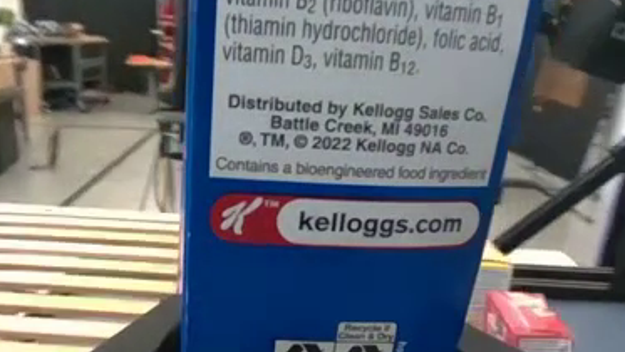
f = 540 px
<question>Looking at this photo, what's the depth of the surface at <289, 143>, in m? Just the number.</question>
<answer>0.066</answer>
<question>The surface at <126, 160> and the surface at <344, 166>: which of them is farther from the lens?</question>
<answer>surface at <126, 160></answer>
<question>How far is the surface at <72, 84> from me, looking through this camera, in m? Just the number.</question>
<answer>5.420</answer>
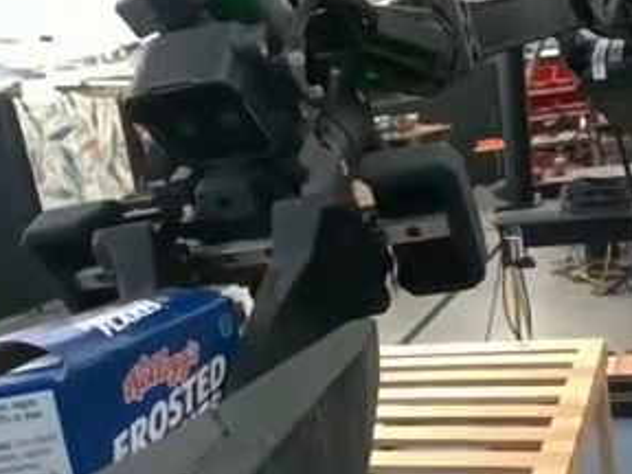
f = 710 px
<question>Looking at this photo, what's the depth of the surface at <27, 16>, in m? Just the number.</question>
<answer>5.442</answer>
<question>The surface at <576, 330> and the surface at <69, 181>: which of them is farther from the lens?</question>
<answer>surface at <69, 181></answer>
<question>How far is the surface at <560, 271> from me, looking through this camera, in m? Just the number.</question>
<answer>4.046</answer>
